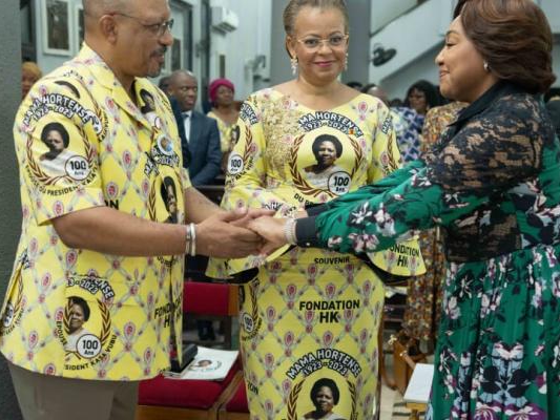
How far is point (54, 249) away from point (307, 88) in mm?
934

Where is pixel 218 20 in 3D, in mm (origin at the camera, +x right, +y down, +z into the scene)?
(-872, -2679, 10095)

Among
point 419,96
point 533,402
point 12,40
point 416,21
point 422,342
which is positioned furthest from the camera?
point 416,21

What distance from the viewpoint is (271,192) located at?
2086mm

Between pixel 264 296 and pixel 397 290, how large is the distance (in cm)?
274

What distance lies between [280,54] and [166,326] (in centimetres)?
435

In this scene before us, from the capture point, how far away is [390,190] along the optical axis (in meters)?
1.55

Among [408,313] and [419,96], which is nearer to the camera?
[408,313]

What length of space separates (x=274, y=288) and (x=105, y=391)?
61 cm

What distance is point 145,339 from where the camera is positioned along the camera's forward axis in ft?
5.46

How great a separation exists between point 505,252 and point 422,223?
0.64ft

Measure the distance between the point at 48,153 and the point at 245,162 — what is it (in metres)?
0.73

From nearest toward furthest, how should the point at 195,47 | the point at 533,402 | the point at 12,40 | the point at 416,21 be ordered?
1. the point at 533,402
2. the point at 12,40
3. the point at 195,47
4. the point at 416,21

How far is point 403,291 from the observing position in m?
4.70

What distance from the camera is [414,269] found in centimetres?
213

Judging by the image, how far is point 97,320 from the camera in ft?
5.20

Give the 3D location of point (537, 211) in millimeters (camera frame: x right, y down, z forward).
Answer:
(549, 3, 1490)

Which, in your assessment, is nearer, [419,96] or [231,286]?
[231,286]

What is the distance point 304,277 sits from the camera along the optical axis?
6.86 ft

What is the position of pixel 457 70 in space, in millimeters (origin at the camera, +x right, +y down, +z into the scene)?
(391, -306, 1547)

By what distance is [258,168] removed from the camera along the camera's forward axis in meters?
2.13

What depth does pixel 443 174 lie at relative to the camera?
4.69ft
